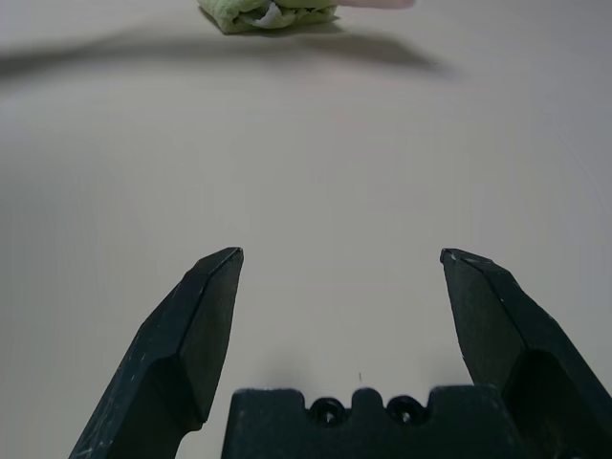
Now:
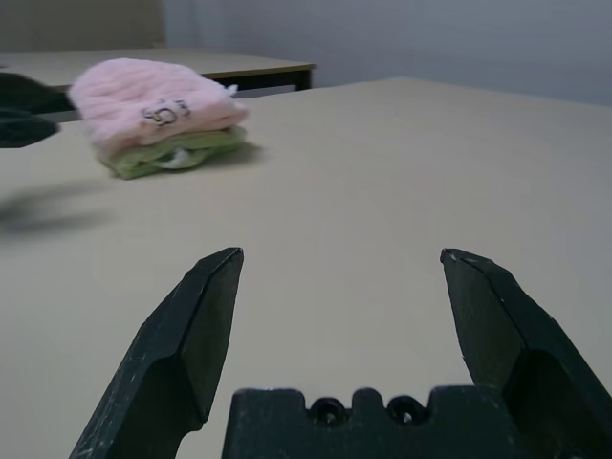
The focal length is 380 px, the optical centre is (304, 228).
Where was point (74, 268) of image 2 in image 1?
[174, 101]
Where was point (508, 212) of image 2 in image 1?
[578, 139]
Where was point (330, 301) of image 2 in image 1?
[369, 172]
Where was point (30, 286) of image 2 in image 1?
[142, 108]
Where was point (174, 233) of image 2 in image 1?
[256, 90]
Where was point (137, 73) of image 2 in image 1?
out of view
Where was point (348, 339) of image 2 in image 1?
[373, 201]
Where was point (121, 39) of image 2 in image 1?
out of view
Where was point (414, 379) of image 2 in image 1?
[414, 240]
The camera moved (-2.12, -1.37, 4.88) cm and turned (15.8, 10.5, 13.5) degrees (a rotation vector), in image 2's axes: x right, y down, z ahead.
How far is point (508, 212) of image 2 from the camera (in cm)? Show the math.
Match in image 1: (578, 139)
Lens distortion: small
With the camera's turn undone = (578, 139) rotated by (-15.8, -10.5, -13.5) degrees = (463, 203)
Disparity in x = 463 − 508 = -45 px
Pixels from centre = 463 − 304 = 159 px
Depth = (focal length × move right − pixels from centre × move ahead) ÷ disparity = (380 × (-2.12) − 159 × 4.88) ÷ (-45) = (-805.6 − 775.92) ÷ (-45) = -1581.52 ÷ (-45) = 35.1 cm
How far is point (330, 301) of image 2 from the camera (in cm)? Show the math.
Match in image 1: (369, 172)
Lens distortion: small
With the camera's turn undone = (369, 172) rotated by (-15.8, -10.5, -13.5) degrees = (296, 272)
Disparity in x = 296 − 330 = -34 px
Pixels from centre = 296 − 304 = -8 px
Depth = (focal length × move right − pixels from centre × move ahead) ÷ disparity = (380 × (-2.12) − (-8) × 4.88) ÷ (-34) = (-805.6 − (-39.04)) ÷ (-34) = -766.56 ÷ (-34) = 22.5 cm
